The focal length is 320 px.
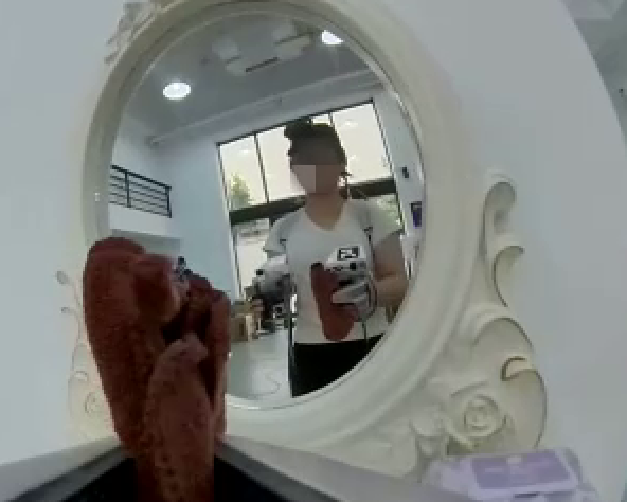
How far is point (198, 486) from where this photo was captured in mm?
73

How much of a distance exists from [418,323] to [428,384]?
2.51 inches

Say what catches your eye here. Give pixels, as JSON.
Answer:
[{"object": "rust-red textured cloth", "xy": [157, 356]}]

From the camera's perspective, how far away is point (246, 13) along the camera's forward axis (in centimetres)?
41.8

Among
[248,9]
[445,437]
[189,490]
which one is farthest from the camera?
[248,9]

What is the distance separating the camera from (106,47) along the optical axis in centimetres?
38.6

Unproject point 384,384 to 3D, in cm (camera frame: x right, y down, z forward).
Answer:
(7.9, 13.6, 33.8)

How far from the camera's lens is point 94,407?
373 millimetres

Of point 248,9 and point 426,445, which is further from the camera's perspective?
point 248,9

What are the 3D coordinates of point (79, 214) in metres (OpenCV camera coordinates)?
(-0.338, -0.060, 0.385)

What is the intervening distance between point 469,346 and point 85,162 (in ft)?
1.81

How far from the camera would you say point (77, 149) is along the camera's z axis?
15.37 inches

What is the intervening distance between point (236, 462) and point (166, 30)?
0.56 meters

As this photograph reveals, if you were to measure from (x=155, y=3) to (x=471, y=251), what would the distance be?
1.702 feet

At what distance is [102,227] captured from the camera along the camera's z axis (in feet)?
1.39

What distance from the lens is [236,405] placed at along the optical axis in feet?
1.25

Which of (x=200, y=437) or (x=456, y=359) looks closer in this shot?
(x=200, y=437)

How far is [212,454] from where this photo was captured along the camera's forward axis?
0.08 m
